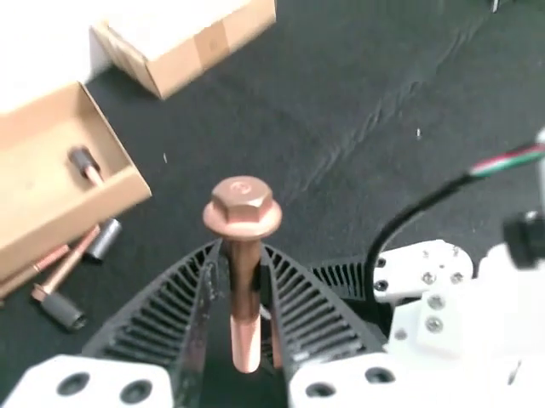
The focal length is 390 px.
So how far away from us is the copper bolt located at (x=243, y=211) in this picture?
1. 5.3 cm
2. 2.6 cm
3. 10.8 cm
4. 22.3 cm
3
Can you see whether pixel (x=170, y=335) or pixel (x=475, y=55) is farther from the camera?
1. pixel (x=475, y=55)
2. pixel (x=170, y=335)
1
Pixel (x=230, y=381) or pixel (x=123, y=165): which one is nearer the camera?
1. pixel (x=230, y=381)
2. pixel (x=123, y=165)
1
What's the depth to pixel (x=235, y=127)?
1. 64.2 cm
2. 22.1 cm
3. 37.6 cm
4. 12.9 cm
3
